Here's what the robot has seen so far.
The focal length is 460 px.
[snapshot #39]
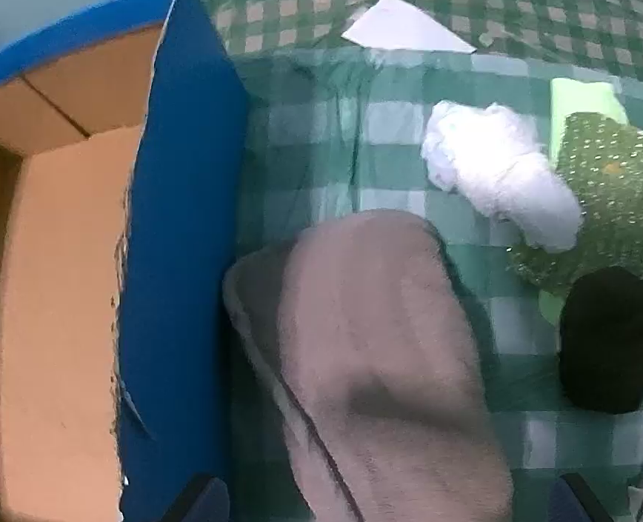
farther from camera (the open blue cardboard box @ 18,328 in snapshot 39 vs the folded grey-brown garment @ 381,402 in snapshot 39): open blue cardboard box
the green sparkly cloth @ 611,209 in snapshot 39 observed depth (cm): 20.1
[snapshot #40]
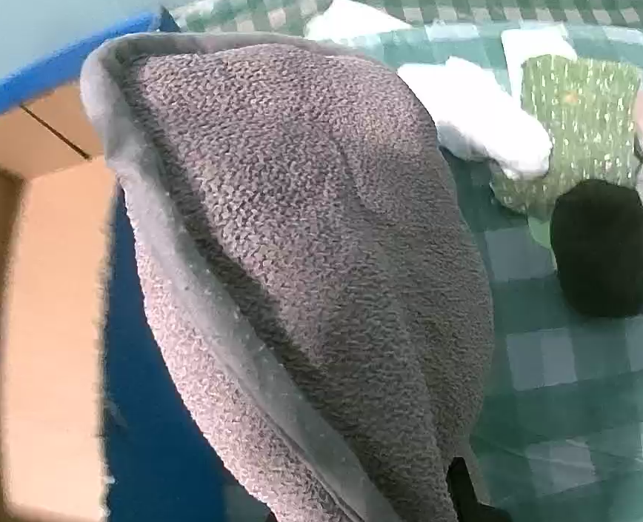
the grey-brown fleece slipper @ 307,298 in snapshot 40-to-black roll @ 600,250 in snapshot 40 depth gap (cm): 11.1
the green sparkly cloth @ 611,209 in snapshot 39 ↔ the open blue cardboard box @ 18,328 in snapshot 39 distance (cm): 37.3
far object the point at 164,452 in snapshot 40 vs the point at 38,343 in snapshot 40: point at 38,343 in snapshot 40
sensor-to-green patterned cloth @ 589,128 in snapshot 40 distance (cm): 21.7
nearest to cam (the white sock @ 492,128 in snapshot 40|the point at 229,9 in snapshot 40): white sock @ 492,128 in snapshot 40
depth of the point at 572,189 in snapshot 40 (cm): 20.4
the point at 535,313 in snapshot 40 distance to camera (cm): 22.2
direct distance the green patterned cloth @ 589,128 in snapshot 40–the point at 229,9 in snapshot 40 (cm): 74.8
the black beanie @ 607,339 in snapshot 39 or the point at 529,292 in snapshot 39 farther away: point at 529,292 in snapshot 39
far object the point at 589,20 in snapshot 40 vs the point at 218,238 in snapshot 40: point at 589,20 in snapshot 40
